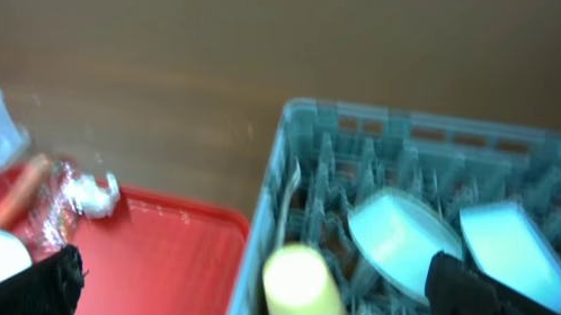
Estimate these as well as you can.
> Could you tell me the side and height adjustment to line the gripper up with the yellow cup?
right 44 millimetres, then down 187 millimetres
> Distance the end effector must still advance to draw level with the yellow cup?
141 millimetres
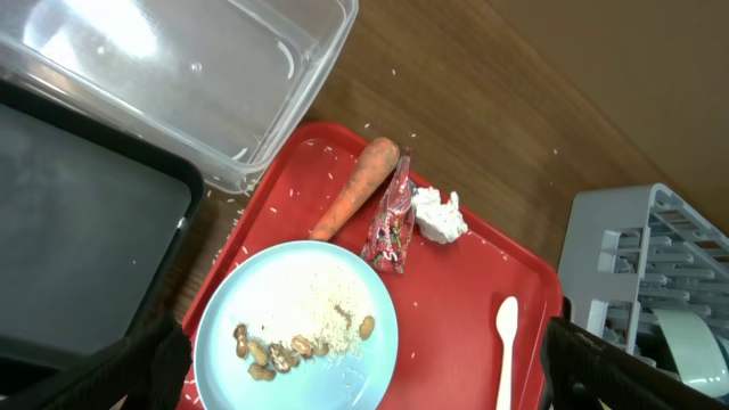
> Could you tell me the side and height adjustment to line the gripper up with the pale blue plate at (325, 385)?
left 37 millimetres, then down 230 millimetres
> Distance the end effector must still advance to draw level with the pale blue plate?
165 millimetres
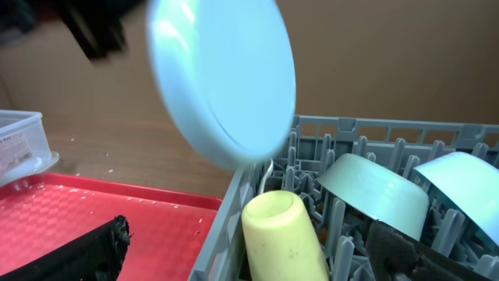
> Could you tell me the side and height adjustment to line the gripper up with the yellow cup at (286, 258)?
right 32 millimetres, then down 103 millimetres
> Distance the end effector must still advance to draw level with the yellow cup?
76 millimetres
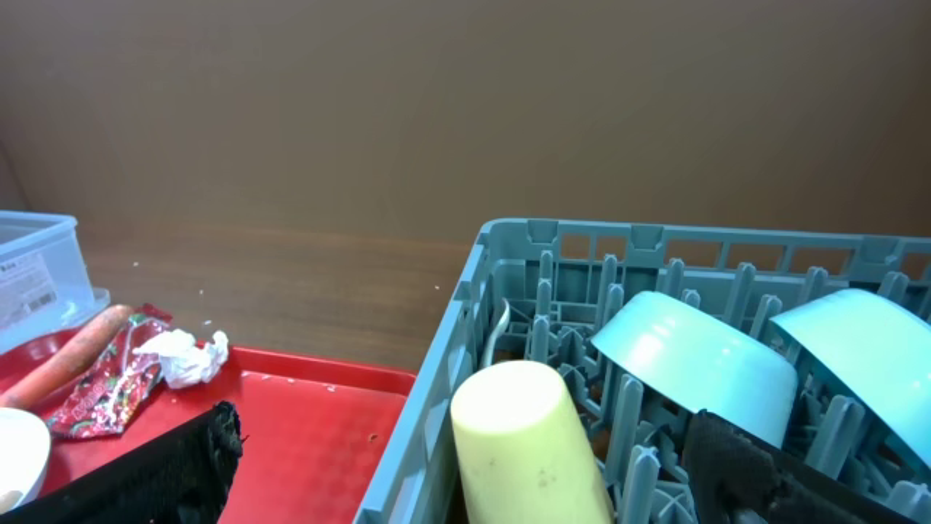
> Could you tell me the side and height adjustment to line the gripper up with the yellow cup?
right 29 millimetres, then down 97 millimetres
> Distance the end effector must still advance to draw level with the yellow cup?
78 millimetres
